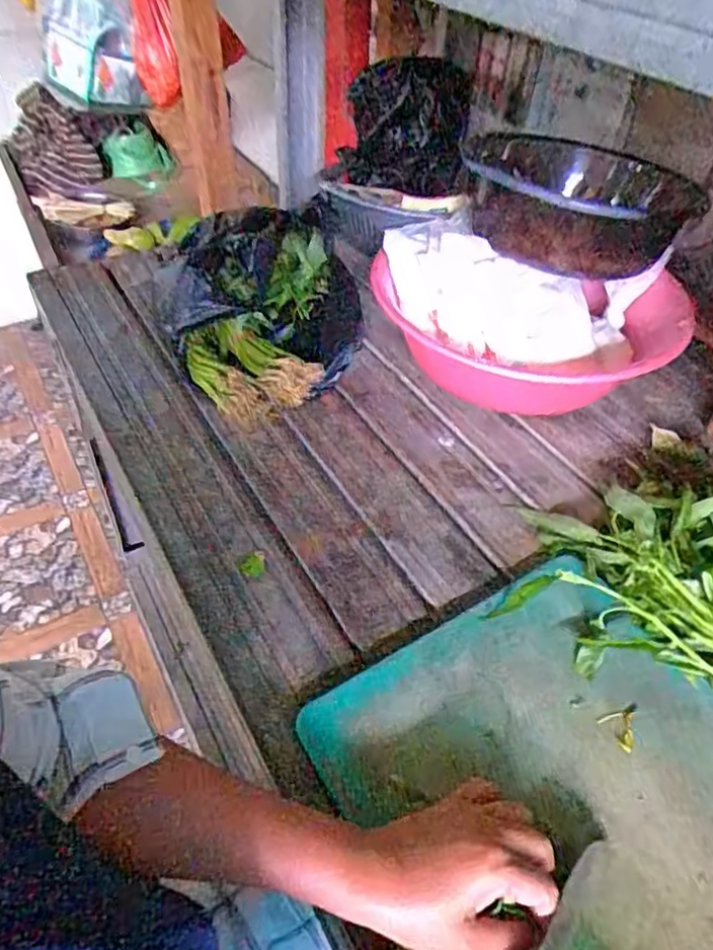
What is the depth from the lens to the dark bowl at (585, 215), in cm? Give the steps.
Edge pixels: (461, 154), (707, 212)
True span across the view: about 32.0 cm
Span in the image = sqrt((707 - 461)^2 + (212 - 154)^2) = 253 px
Focal length: about 640 px
Depth = focal length * true span / span in the image = 640 * 32.0 / 253 = 80.9 cm
